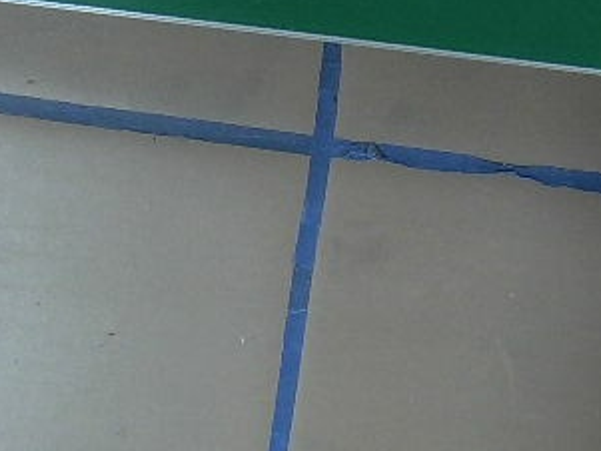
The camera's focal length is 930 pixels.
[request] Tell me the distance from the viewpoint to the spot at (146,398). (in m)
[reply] 0.481 m
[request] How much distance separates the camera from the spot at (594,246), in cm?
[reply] 47.0 cm
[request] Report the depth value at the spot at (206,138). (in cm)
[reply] 46.5 cm
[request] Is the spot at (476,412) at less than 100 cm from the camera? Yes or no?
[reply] yes
